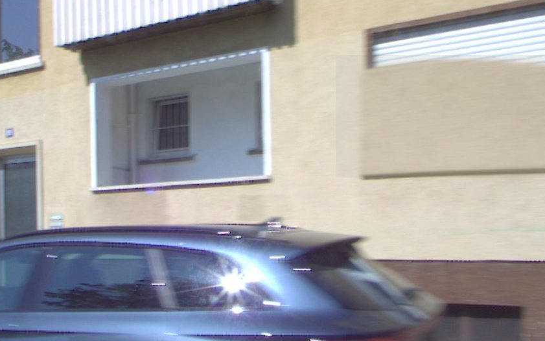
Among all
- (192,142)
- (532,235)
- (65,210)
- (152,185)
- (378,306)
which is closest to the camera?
(378,306)

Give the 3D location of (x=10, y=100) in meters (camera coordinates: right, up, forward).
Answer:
(-3.82, 1.00, 9.01)

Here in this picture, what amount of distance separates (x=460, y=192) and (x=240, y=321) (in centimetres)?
386

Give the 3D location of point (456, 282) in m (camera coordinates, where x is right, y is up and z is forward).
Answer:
(1.72, -1.03, 6.25)

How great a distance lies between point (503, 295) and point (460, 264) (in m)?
0.45

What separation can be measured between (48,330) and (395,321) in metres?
1.77

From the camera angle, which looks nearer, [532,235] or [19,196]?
[532,235]

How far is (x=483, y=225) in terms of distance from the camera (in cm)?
621

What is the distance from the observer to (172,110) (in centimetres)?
1041

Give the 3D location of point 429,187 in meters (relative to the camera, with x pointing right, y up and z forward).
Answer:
(1.49, -0.17, 6.44)

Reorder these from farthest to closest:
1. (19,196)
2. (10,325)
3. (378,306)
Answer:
(19,196) > (10,325) > (378,306)

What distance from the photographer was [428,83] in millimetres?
6599

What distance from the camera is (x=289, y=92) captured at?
7128mm

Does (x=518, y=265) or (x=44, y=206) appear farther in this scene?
(x=44, y=206)

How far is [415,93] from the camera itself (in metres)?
6.66

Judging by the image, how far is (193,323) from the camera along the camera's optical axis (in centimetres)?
307

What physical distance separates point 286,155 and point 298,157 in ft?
0.48

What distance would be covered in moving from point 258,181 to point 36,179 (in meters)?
5.13

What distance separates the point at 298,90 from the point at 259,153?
5.45 ft

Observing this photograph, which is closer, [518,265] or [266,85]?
[518,265]

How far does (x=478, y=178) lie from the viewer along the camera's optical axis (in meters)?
6.25

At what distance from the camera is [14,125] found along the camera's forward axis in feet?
29.3

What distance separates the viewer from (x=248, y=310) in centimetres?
294
